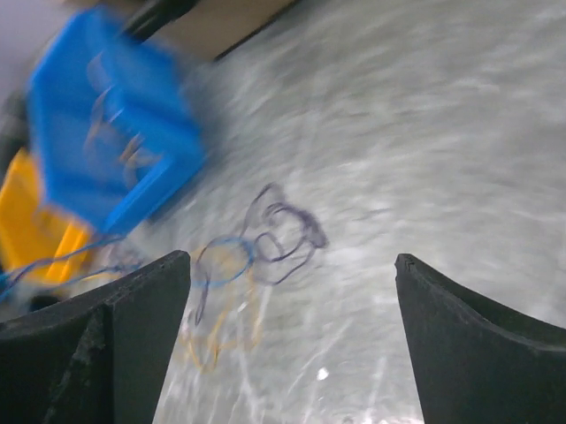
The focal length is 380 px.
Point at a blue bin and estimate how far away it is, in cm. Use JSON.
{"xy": [99, 112], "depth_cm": 55.2}
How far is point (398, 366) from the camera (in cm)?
29.1
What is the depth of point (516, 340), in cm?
6.4
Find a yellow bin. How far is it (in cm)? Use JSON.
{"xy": [32, 233], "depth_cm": 58.7}
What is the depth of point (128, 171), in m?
0.519
